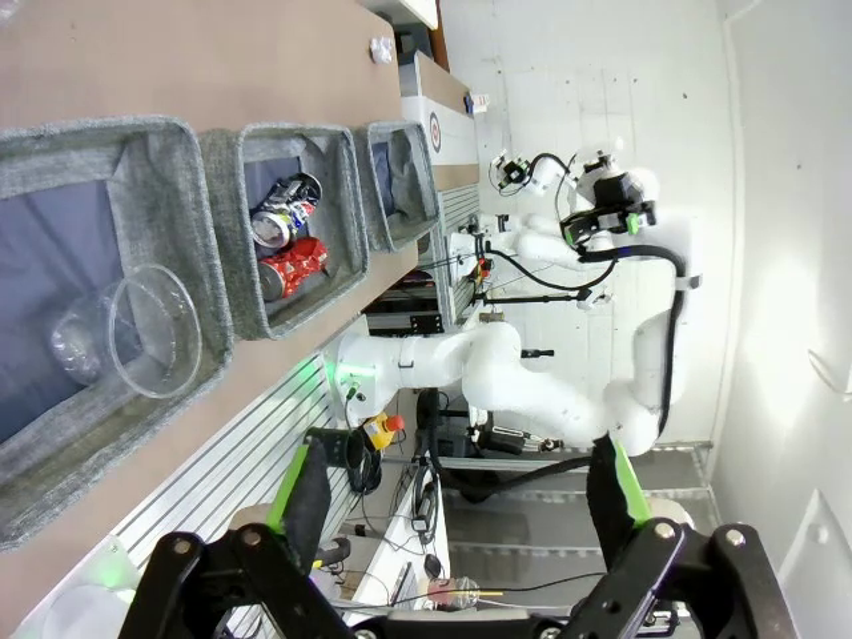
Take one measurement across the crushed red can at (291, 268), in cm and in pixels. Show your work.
Real size ≈ 4.4 cm
Opposite edges: (282, 252), (300, 283)
Size in pixels = √((300 − 282)² + (283 − 252)²) = 36 px
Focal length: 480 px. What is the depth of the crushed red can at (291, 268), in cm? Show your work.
Distance = focal length × real size ÷ size in pixels = 480 × 4.4 ÷ 36 = 58.7 cm
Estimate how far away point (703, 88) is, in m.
3.032
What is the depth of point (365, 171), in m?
0.739
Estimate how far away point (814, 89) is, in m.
1.838
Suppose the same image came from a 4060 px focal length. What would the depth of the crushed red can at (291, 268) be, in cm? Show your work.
Distance = focal length × real size ÷ size in pixels = 4060 × 4.4 ÷ 36 = 496.2 cm
